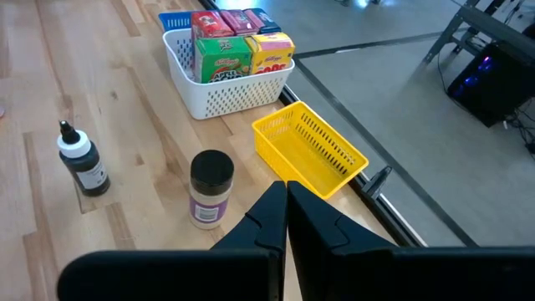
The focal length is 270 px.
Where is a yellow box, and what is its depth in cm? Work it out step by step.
Location: (272, 46)
Endpoints: (268, 33), (274, 70)
Apparent size = √((274 − 268)² + (70 − 33)²) = 37 px
True size ≈ 5.6 cm
Depth = focal length × true size / apparent size = 270 × 5.6 / 37 = 40.9 cm
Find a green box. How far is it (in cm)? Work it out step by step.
Location: (221, 53)
Endpoints: (221, 38), (223, 80)
Apparent size = √((223 − 221)² + (80 − 38)²) = 42 px
True size ≈ 5.8 cm
Depth = focal length × true size / apparent size = 270 × 5.8 / 42 = 37.3 cm
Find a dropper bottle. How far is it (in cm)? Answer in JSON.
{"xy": [78, 153], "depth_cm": 28.0}
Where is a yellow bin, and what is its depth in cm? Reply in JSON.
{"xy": [313, 158], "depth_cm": 45.5}
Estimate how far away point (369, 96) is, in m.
2.091
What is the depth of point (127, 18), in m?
0.595
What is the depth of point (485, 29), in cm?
209.3
